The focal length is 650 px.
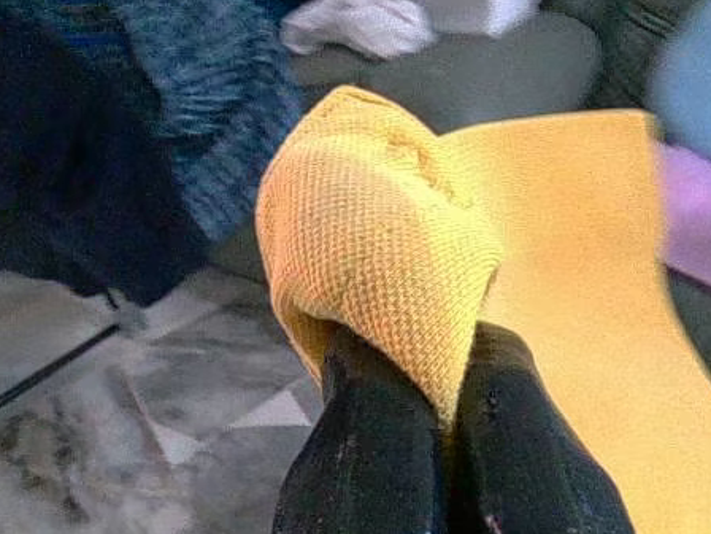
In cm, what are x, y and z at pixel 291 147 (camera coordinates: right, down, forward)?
(-1.0, -1.8, 9.9)

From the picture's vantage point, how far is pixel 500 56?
3.374 feet

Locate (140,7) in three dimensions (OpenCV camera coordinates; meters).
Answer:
(-0.250, -0.301, 0.775)

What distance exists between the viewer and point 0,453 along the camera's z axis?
1.059 m

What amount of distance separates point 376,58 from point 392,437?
3.250 feet

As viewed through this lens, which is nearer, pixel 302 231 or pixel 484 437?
pixel 484 437

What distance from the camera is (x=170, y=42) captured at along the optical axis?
79.0 cm

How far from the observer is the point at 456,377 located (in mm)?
70

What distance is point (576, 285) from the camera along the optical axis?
0.427ft

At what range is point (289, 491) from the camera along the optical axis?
64 mm

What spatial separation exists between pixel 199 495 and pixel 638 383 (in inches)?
38.76

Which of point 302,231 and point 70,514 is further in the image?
point 70,514

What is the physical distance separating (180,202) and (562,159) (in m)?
0.638

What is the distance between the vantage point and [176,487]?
3.298 feet

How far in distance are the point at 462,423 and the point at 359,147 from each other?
46 mm

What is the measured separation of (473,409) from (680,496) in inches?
2.52

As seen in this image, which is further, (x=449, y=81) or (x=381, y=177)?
(x=449, y=81)

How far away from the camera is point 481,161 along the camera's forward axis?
0.407 feet

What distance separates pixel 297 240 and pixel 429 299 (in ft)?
0.073

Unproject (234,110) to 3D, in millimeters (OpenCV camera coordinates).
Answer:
(-156, -201, 851)

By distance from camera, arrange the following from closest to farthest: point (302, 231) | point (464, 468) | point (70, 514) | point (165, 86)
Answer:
point (464, 468)
point (302, 231)
point (165, 86)
point (70, 514)

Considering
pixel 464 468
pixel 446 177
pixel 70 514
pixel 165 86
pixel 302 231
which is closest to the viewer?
pixel 464 468

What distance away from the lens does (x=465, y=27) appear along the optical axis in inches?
42.05
